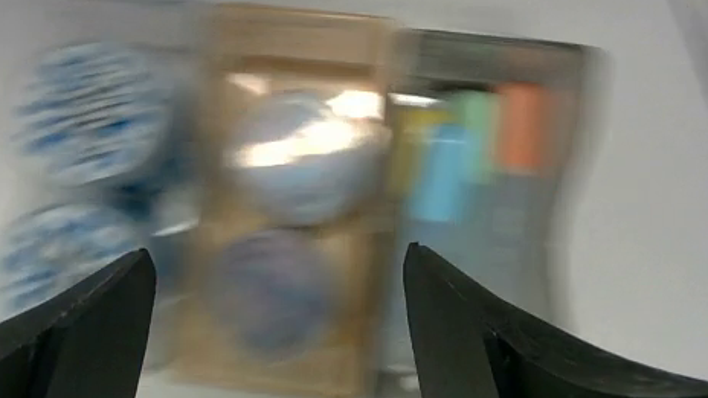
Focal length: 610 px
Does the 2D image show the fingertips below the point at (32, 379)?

no

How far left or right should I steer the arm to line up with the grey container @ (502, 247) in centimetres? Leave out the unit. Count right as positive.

+9.5

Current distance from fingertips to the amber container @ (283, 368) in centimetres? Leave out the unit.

12.4

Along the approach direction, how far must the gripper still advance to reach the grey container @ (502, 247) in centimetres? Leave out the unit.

6.7

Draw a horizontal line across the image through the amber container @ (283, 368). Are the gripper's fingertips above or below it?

above

